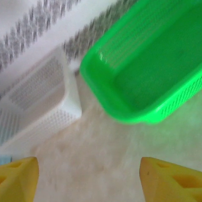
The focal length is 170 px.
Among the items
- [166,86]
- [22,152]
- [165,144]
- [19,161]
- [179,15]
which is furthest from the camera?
[22,152]

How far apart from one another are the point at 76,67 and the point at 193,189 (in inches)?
22.66

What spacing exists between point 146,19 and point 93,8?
0.517ft

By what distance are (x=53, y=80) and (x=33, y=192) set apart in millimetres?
542

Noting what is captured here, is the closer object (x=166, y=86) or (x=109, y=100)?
(x=109, y=100)

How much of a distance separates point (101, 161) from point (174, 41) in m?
0.326

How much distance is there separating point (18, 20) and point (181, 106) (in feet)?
1.577

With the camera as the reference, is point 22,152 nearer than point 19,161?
No

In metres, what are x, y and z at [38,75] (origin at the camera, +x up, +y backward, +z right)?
(0.093, -0.578, -0.224)

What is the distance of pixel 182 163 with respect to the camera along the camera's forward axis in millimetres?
268

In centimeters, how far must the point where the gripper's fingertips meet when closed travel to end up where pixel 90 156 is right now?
29.3

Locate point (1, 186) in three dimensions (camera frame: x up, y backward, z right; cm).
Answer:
(-3.2, -5.9, -3.8)

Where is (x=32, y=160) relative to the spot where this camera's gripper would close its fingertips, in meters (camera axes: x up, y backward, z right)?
(0.006, 0.010, -0.029)

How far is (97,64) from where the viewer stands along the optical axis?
427 mm

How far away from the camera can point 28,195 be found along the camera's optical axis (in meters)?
0.077

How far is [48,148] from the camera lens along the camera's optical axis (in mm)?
468

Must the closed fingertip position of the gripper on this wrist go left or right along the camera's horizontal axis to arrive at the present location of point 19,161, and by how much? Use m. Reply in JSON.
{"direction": "left", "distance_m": 0.035}

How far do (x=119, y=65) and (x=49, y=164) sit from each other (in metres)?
0.328

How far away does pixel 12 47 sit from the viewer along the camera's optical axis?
515 mm

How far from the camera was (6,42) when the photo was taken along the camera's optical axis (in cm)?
50.1

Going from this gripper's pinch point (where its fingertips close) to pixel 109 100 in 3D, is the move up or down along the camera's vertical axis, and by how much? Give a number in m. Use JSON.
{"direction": "up", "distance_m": 0.038}

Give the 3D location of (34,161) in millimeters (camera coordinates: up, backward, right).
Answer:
(-32, -84, -35)

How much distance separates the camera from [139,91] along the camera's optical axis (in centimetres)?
38.5

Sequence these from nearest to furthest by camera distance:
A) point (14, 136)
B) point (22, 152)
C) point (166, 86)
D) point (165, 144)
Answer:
1. point (165, 144)
2. point (166, 86)
3. point (14, 136)
4. point (22, 152)

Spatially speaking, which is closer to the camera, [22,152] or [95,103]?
[95,103]

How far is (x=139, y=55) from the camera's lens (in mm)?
446

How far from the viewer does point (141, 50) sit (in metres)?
0.448
